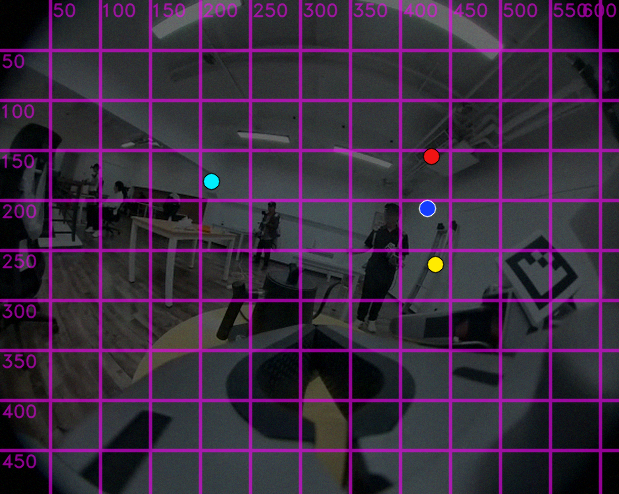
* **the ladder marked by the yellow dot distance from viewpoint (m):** 2.42
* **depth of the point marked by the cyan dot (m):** 4.33
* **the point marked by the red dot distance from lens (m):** 2.11
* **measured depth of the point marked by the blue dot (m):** 3.17
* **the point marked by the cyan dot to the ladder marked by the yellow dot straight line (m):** 6.36
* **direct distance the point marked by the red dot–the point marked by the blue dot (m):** 1.44
